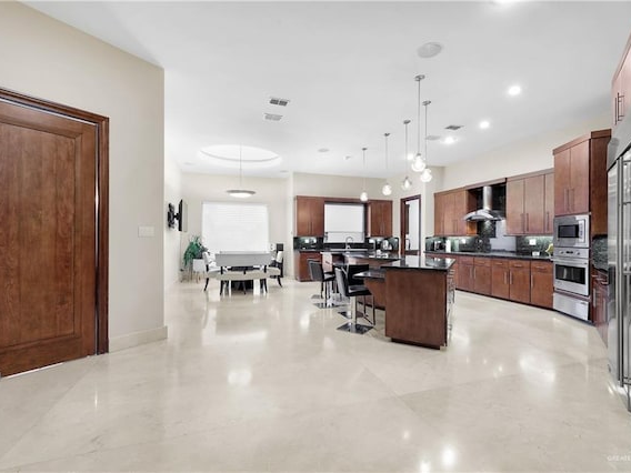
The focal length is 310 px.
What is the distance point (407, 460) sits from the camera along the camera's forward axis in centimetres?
162

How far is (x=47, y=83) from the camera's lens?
279cm

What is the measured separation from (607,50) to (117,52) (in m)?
5.05

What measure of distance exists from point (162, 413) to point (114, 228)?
205 cm

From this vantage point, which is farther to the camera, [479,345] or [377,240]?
[377,240]

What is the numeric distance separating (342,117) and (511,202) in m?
3.83

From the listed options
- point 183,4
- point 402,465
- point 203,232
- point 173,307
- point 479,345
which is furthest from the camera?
point 203,232

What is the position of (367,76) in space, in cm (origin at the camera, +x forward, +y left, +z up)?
(371, -62, 193)

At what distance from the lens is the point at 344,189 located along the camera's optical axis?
9586 mm

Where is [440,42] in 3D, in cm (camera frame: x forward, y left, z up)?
(305, -124, 192)

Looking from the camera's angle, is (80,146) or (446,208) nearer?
(80,146)

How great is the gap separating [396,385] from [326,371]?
0.61 metres

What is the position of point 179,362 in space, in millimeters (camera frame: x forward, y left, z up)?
(2920, 1289, -1192)

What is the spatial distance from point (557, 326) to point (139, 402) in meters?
4.94

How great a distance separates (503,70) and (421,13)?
4.98ft

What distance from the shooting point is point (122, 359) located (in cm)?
300

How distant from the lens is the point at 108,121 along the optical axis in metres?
3.18

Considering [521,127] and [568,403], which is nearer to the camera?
[568,403]

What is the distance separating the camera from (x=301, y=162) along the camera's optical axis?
8.01 metres

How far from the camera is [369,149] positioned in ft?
22.3

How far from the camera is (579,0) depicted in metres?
2.52

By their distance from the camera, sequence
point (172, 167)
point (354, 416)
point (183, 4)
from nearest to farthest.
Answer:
point (354, 416)
point (183, 4)
point (172, 167)

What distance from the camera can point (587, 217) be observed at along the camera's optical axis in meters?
4.32
